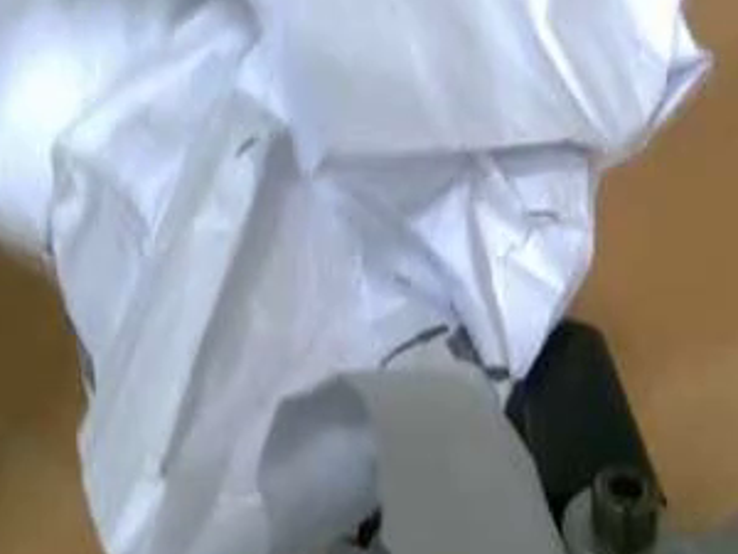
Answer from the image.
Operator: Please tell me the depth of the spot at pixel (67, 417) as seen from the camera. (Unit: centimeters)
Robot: 37.8
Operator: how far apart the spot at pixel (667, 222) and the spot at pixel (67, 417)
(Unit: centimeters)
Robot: 29.0
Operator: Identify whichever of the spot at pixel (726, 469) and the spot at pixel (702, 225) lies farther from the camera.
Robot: spot at pixel (702, 225)
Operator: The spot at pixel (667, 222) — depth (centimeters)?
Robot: 37.1
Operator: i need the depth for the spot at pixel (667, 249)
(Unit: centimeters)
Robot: 36.3
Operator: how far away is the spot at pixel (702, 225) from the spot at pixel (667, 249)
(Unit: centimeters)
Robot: 1.9
